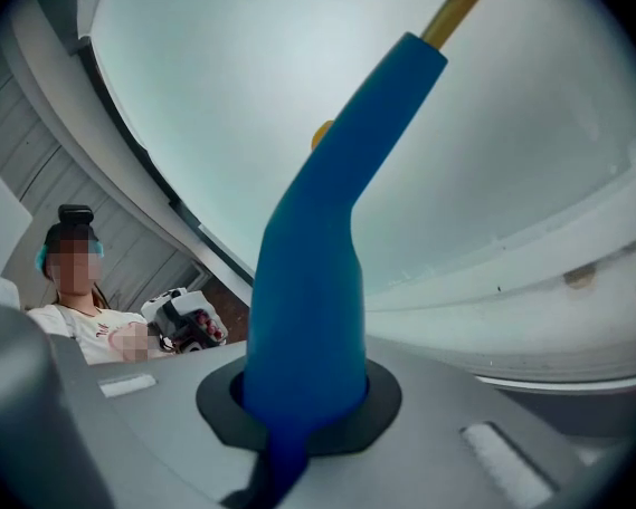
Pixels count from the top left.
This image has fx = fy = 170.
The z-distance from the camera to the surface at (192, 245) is 2.13 m.
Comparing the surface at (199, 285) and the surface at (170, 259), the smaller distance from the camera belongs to the surface at (170, 259).
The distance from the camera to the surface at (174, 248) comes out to 2.17 m.
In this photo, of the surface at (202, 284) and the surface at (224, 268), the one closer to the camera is the surface at (224, 268).
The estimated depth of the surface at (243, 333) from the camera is 2.87 m.
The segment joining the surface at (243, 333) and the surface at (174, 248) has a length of 1.95 m.
